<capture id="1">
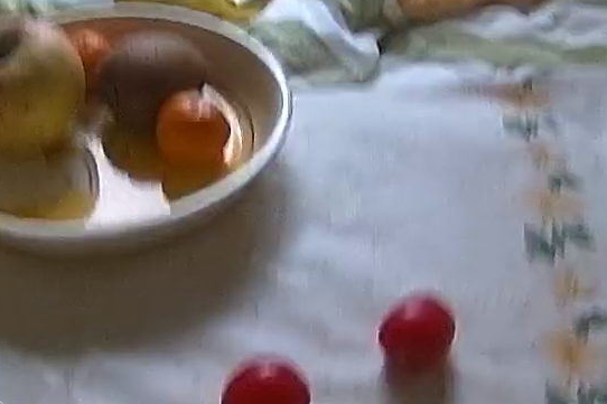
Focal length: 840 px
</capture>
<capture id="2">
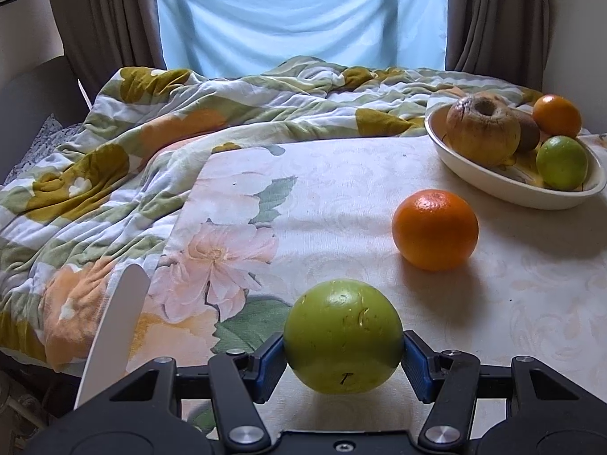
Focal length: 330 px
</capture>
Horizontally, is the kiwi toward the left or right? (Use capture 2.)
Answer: right
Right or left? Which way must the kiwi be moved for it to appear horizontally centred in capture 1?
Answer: right
